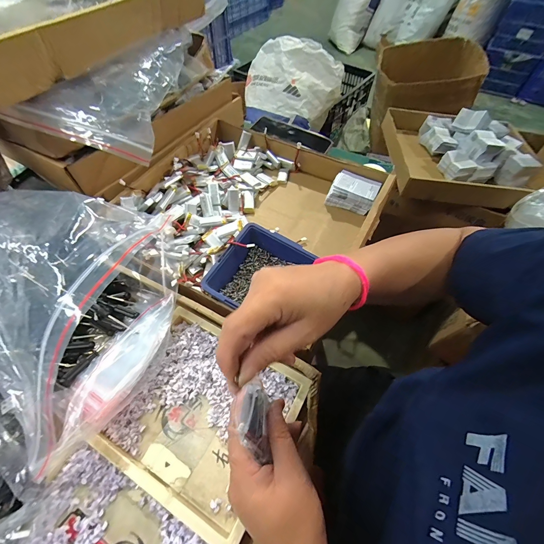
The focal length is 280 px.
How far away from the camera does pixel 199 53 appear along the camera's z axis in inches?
20.07

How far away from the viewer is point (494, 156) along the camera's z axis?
2.380 feet

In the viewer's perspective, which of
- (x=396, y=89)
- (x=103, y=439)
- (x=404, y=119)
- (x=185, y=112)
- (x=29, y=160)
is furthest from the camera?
(x=396, y=89)

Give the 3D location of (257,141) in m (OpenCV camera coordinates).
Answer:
(-0.028, -0.257, 0.547)

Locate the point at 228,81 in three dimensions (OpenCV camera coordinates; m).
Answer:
(-0.088, -0.391, 0.573)

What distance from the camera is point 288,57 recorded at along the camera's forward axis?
109.5 cm

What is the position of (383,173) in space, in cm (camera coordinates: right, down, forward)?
(18.9, -16.6, 47.3)

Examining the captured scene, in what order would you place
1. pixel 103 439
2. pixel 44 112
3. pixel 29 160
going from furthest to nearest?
pixel 29 160
pixel 44 112
pixel 103 439

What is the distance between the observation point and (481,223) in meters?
0.716

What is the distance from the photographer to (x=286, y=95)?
1116 mm

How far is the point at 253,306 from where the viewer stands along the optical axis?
18.5 centimetres

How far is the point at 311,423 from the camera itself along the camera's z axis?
0.285 m

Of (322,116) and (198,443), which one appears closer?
(198,443)

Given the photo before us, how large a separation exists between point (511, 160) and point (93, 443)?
3.376ft

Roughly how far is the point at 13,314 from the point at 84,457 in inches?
6.81

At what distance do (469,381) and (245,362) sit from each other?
0.179 metres

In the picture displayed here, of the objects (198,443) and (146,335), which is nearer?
(198,443)

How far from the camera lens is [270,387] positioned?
0.319m

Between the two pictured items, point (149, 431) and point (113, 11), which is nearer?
point (149, 431)

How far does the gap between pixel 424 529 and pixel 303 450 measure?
10.6 cm

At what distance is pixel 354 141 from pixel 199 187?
112.4 centimetres

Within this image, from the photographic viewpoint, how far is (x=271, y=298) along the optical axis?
0.610 ft

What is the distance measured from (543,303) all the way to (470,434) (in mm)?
106
